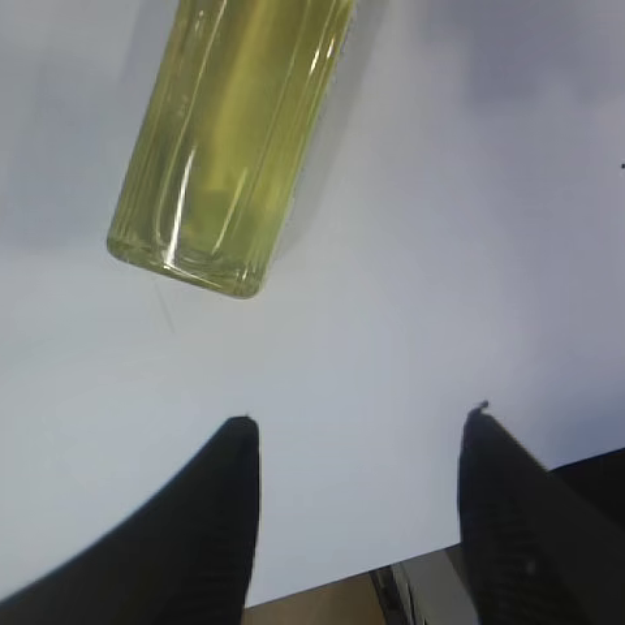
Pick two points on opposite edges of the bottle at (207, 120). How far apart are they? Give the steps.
Actual size ≈ 5.6 cm
Endpoints: (150, 101), (303, 152)
Size in pixels = sqrt((303 - 150)^2 + (152 - 101)^2) = 161 px
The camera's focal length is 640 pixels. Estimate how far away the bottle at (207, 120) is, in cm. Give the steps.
Depth = focal length * actual size / size in pixels = 640 * 5.6 / 161 = 22.3 cm
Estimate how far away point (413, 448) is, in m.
0.314
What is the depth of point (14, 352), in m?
0.288
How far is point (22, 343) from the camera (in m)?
0.288
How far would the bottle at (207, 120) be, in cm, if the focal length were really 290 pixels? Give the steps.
Depth = focal length * actual size / size in pixels = 290 * 5.6 / 161 = 10.1 cm
